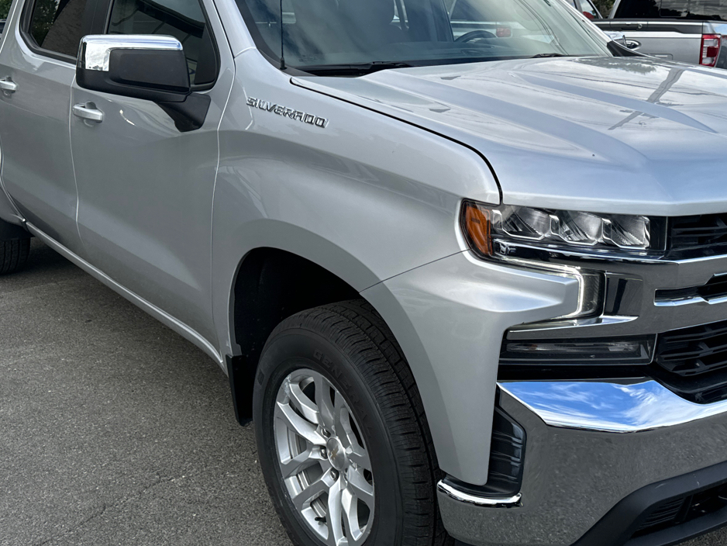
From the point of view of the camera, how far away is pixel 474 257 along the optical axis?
202cm

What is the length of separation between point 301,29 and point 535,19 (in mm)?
1160

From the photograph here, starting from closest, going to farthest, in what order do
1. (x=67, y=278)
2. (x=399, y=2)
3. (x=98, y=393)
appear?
(x=399, y=2) < (x=98, y=393) < (x=67, y=278)

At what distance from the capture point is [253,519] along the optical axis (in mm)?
3072

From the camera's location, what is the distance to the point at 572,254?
1943 mm

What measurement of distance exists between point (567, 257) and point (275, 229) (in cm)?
92

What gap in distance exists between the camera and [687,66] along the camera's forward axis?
3340 mm

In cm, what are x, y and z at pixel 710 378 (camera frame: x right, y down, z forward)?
(78, 24, 211)

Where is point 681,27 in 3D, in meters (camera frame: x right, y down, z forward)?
(3.54, -2.74, 10.39)

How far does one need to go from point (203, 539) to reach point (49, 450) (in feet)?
3.00

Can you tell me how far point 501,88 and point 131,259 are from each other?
158 cm

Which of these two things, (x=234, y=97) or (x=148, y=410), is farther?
(x=148, y=410)

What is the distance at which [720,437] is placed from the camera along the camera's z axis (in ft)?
6.74

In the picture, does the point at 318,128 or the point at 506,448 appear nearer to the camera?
the point at 506,448

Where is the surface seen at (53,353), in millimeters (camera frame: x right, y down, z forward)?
(-1428, 369, 4542)

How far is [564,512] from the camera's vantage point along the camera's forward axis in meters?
2.04

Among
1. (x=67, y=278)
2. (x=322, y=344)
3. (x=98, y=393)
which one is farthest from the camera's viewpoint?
(x=67, y=278)

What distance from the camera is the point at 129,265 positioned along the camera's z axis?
3576 millimetres

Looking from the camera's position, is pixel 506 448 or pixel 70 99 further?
pixel 70 99

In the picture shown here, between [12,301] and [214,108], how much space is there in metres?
2.88

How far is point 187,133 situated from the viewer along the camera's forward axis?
3.02 m

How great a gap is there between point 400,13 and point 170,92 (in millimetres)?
857

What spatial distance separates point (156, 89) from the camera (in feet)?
9.86
